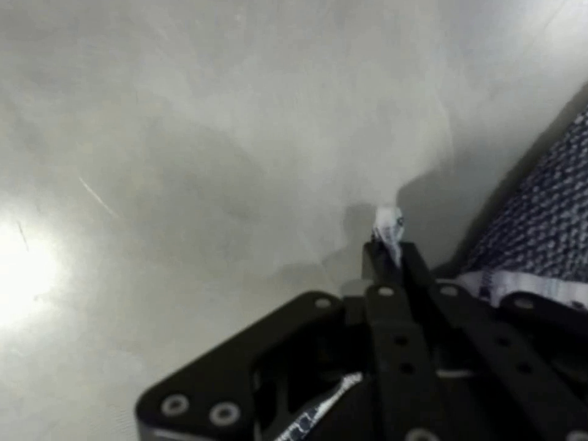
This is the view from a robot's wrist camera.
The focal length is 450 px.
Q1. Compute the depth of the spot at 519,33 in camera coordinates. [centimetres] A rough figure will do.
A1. 16 centimetres

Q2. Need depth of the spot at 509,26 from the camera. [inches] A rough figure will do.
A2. 6 inches

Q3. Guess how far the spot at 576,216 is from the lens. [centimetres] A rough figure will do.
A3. 16 centimetres

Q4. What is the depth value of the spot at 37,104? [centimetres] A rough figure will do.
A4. 17 centimetres

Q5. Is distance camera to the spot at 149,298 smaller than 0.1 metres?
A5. no

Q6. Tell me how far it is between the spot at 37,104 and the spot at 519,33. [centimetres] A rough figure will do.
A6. 18 centimetres

